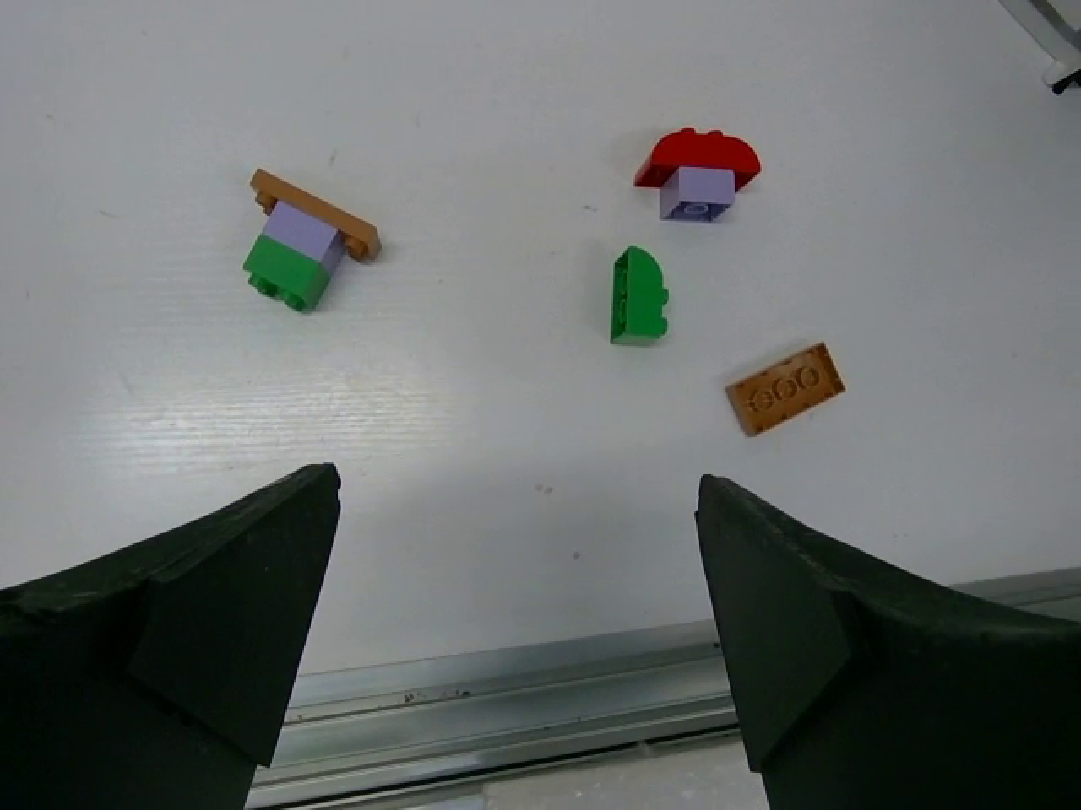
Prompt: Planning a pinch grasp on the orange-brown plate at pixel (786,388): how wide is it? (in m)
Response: ~0.031 m

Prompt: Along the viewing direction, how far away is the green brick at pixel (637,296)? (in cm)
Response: ~34.6 cm

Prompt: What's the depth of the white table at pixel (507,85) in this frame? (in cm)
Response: ~37.4 cm

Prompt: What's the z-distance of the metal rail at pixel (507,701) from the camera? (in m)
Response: ~0.360 m

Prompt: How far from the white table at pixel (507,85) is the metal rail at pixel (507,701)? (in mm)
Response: ~343 mm

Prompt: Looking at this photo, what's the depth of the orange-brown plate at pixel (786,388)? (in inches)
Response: ~15.1 in

